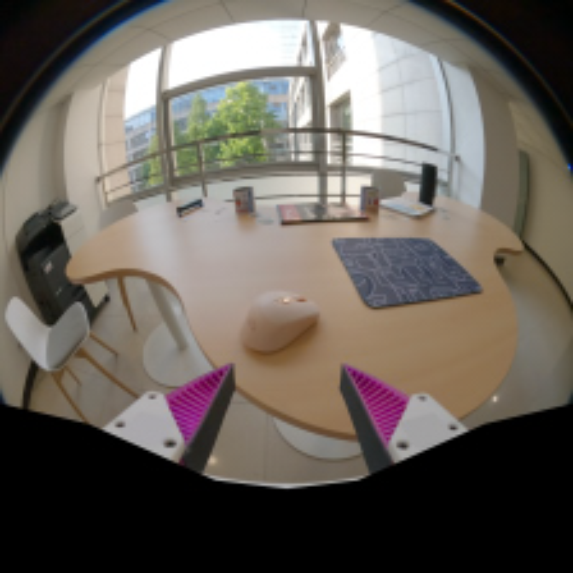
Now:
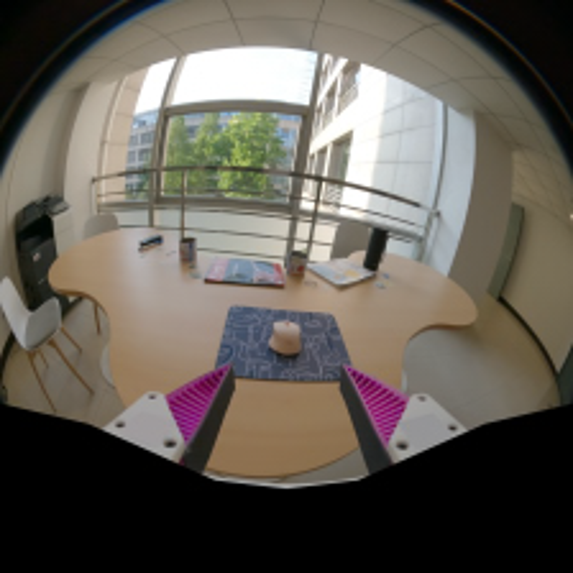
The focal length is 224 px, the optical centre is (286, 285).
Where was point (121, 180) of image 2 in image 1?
[127, 172]
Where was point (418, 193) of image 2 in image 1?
[433, 140]
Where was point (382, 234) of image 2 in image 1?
[431, 170]
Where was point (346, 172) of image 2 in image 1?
[362, 126]
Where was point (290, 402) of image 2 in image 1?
[455, 319]
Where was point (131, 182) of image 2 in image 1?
[139, 172]
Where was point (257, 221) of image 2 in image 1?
[285, 182]
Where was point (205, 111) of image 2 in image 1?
[204, 87]
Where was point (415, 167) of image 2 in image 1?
[425, 116]
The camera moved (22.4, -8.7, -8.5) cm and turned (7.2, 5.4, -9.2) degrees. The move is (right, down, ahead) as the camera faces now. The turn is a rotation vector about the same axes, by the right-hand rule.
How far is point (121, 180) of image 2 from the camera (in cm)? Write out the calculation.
In image 1: (127, 172)
Lens distortion: too large to triangulate
Estimated depth ≈ 182.9 cm
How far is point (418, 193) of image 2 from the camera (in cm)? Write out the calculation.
In image 1: (433, 140)
Lens distortion: too large to triangulate
Estimated depth ≈ 230.6 cm
